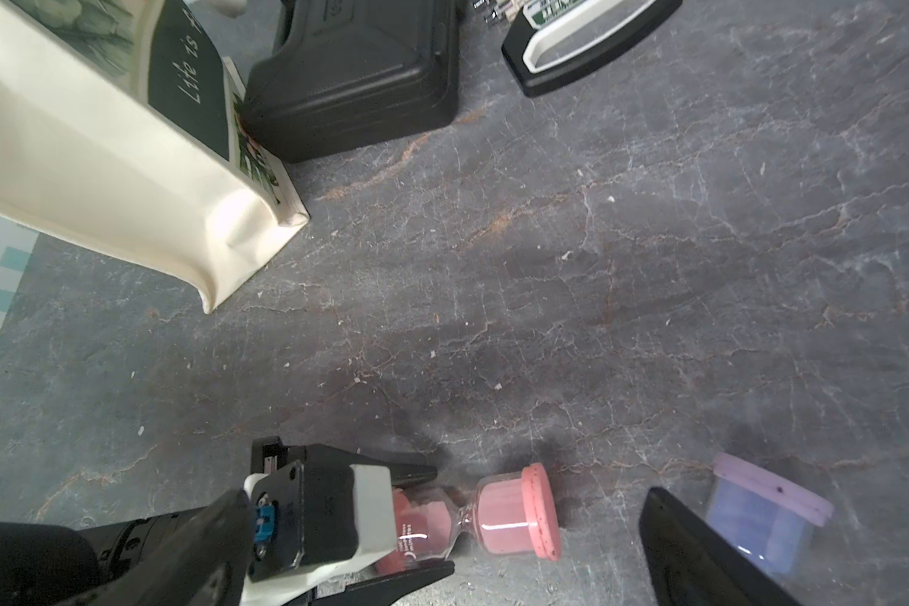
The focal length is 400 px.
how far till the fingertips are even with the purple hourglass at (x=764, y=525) Around 50 mm.
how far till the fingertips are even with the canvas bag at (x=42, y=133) Around 195 mm.
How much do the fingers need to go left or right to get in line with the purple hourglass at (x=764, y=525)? Right by 135 mm.
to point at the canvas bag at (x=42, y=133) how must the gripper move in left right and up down Left by 253 mm / up by 61 mm.
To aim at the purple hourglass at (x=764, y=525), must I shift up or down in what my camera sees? Down.
